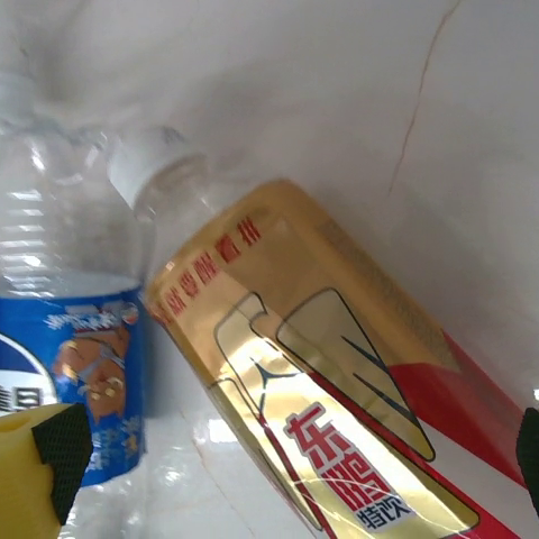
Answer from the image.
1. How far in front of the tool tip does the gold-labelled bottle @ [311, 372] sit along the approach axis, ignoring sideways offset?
22 millimeters
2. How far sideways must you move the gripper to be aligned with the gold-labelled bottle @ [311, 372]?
2 millimeters to the right
